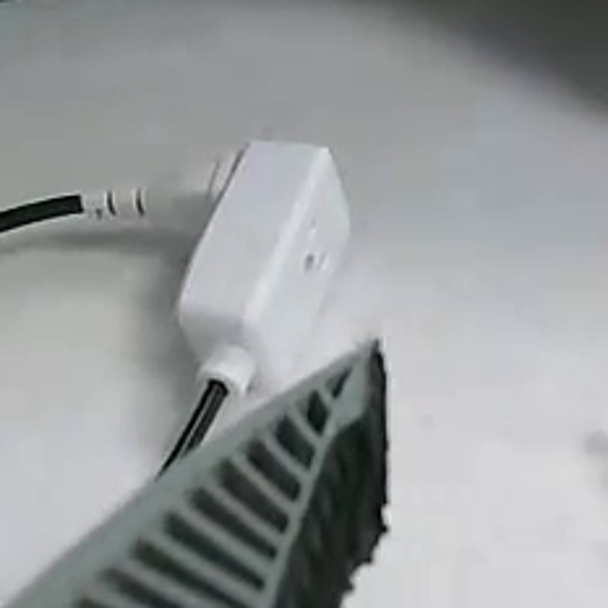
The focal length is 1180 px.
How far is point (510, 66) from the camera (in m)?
0.275
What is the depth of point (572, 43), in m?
0.280
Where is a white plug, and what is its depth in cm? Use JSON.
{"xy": [272, 251], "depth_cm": 22.8}
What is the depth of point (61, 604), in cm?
9.0
